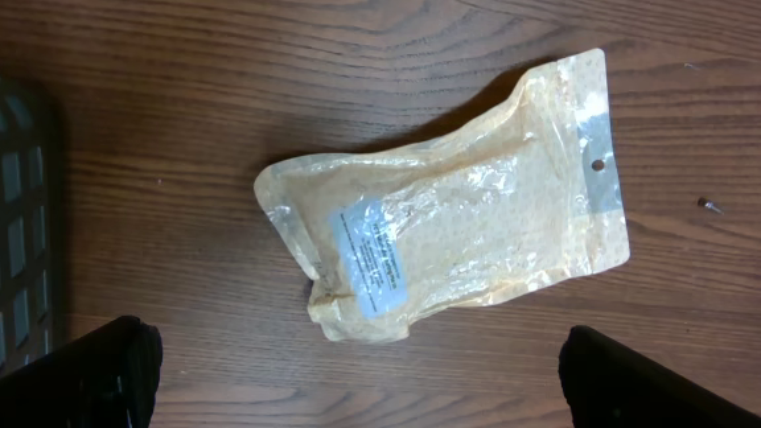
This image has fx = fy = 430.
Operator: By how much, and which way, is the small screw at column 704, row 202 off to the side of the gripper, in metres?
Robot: 0.269 m right
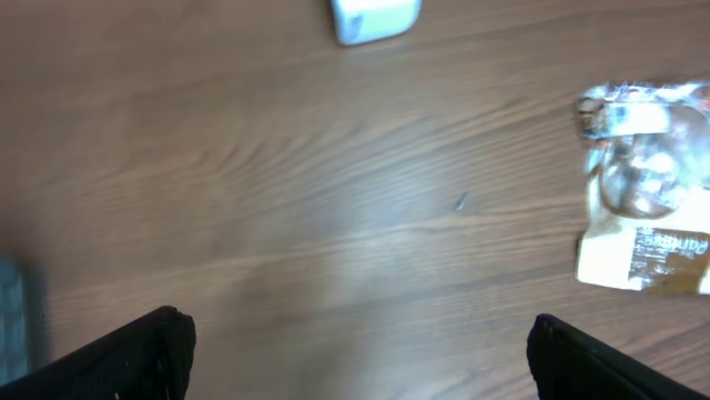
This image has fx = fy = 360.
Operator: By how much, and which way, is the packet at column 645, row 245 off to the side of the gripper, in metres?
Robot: 0.293 m right
